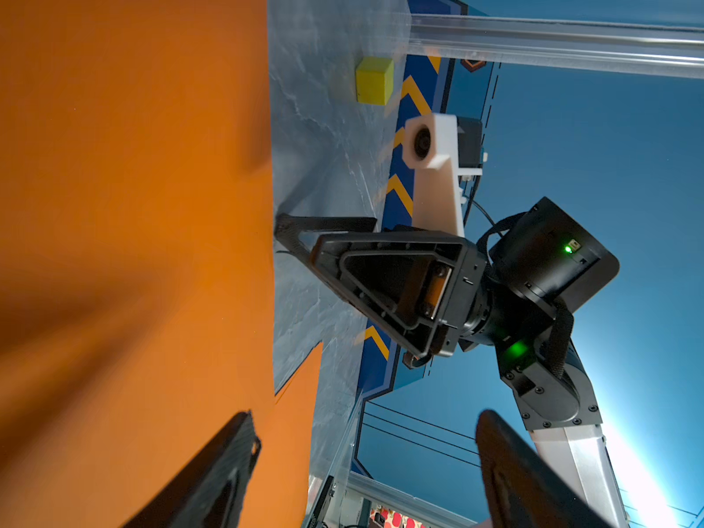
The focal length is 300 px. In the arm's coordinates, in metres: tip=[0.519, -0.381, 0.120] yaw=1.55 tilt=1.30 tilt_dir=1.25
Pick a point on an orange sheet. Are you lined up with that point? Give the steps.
Orange sheet: at (114, 277)
Where the gripper would land, going straight down: (131, 350)
Offset right in the image ≈ 0.010 m (measured in the arm's xy plane; from this camera angle, the point appears left of the landing spot)
Offset up in the image ≈ 0.028 m
Image right, in the arm's axes = (cos(yaw), sin(yaw)) = (cos(1.55), sin(1.55)) = (0.021, 1.000)
Image up, in the arm's axes = (-sin(yaw), cos(yaw)) = (-1.000, 0.021)
Move = offset right * image right + offset up * image up = 0.010 * (0.021, 1.000) + 0.028 * (-1.000, 0.021) = (-0.028, 0.011) m
Goal = tip + move = (0.519, -0.381) + (-0.028, 0.011) = (0.491, -0.370) m
Length of the move = sqrt((-0.028)^2 + 0.011^2) = 0.030 m
Lined up (within 0.02 m)? 0.030 >= 0.02, so no
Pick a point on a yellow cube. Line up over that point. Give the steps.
Yellow cube: at (375, 70)
Where the gripper would land, going straight down: (131, 350)
Offset right in the image ≈ 0.265 m
Offset up in the image ≈ 0.035 m
Image right, in the arm's axes = (cos(yaw), sin(yaw)) = (cos(1.55), sin(1.55)) = (0.021, 1.000)
Image up, in the arm's axes = (-sin(yaw), cos(yaw)) = (-1.000, 0.021)
Move = offset right * image right + offset up * image up = 0.265 * (0.021, 1.000) + 0.035 * (-1.000, 0.021) = (-0.029, 0.266) m
Goal = tip + move = (0.519, -0.381) + (-0.029, 0.266) = (0.490, -0.115) m
Length of the move = sqrt((-0.029)^2 + 0.266^2) = 0.268 m
Already lined up (within 0.02 m)? 0.268 >= 0.02, so no
